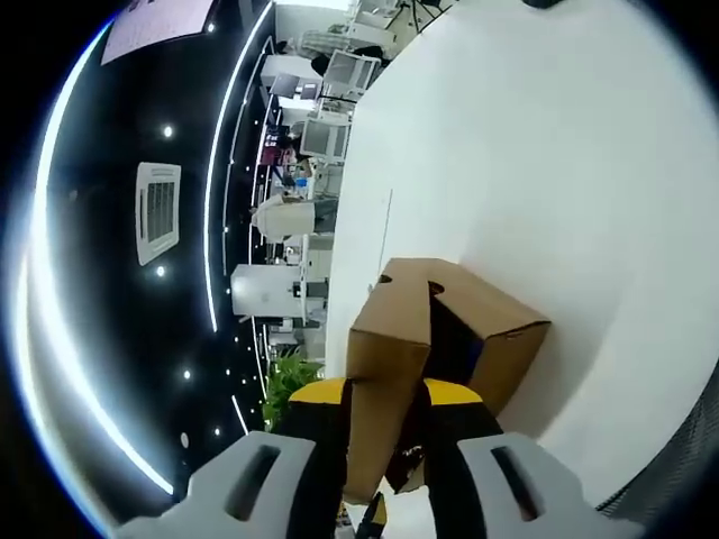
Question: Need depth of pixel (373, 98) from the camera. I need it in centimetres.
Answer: 64.1 centimetres

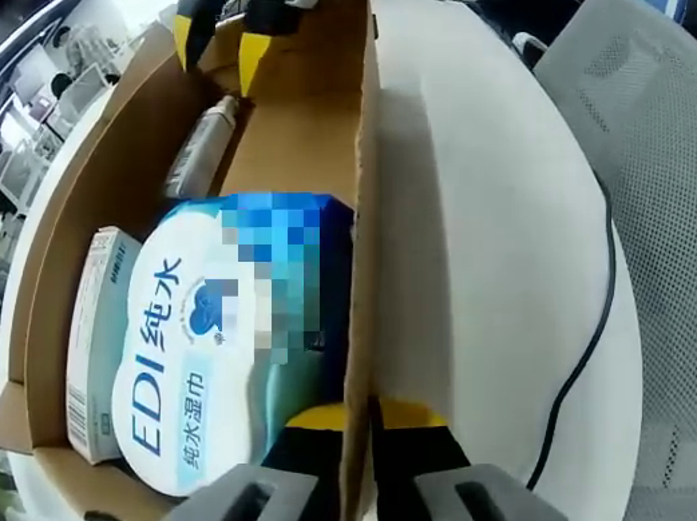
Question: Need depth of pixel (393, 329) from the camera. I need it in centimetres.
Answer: 12.8 centimetres

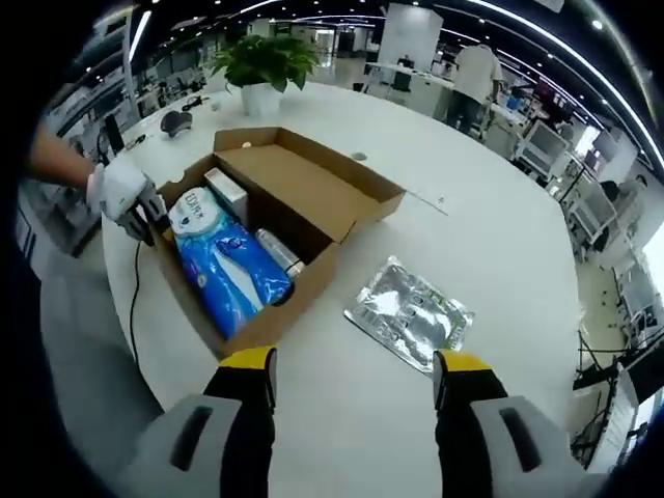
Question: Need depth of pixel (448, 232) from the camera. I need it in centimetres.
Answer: 36.9 centimetres

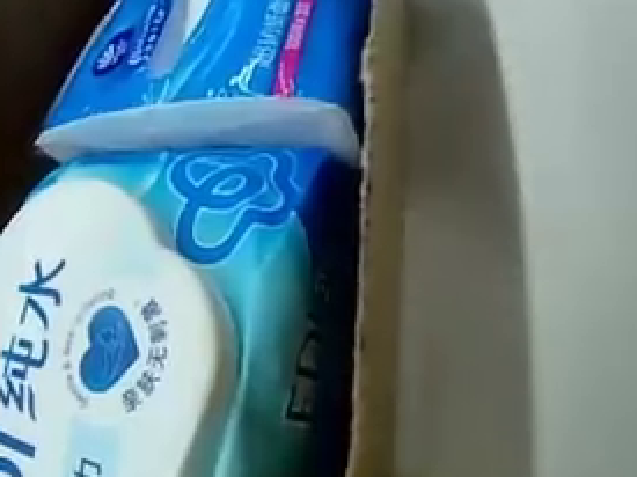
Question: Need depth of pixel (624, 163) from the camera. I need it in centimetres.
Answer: 13.7 centimetres

